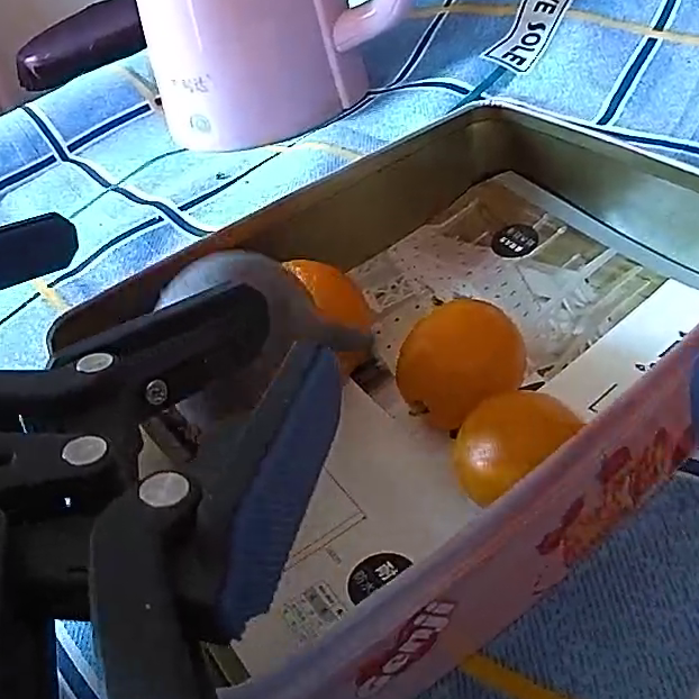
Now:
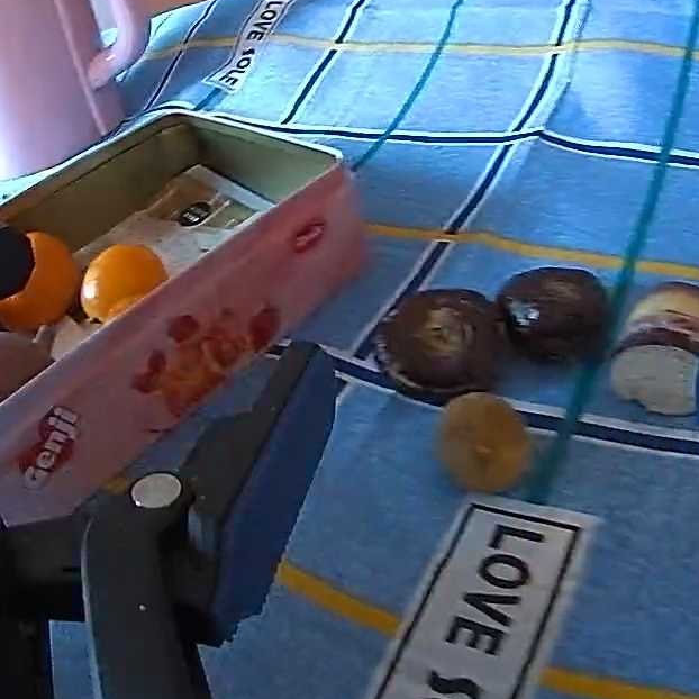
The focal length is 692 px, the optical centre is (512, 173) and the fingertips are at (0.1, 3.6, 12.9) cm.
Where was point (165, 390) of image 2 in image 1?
[569, 542]
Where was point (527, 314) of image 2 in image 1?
out of view
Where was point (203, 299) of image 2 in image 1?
[645, 423]
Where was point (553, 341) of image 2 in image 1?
out of view
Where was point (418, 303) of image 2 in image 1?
out of view
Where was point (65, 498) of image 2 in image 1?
[403, 694]
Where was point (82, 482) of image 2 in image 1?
[430, 671]
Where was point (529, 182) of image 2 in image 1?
out of view
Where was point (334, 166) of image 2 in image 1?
out of view
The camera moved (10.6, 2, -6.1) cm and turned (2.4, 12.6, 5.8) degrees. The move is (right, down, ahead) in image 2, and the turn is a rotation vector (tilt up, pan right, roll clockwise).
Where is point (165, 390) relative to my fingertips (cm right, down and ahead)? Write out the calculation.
Match in image 1: (569, 542)
Lens distortion: too large to triangulate
Estimated depth ~ 20.2 cm
Right of the camera ~ -11.6 cm
Down from the camera ~ 7.3 cm
From the fingertips = (right, down, depth) - fingertips = (-11.6, 7.3, 20.2) - (0.1, 3.6, 12.9) = (-11.7, 3.7, 7.3) cm
Between the fingers? no
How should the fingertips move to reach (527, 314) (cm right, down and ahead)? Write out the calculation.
Match in image 1: out of view, so can't triangulate
Estimated depth ~ 21.6 cm
Right of the camera = (x - centre x) * depth / focal length = (527 - 512) * 21.6 / 692 = 0.5 cm
Down from the camera = (y - centre y) * depth / focal length = (314 - 173) * 21.6 / 692 = 4.4 cm
From the fingertips = (right, down, depth) - fingertips = (0.5, 4.4, 21.6) - (0.1, 3.6, 12.9) = (0.4, 0.8, 8.7) cm
Between the fingers? no
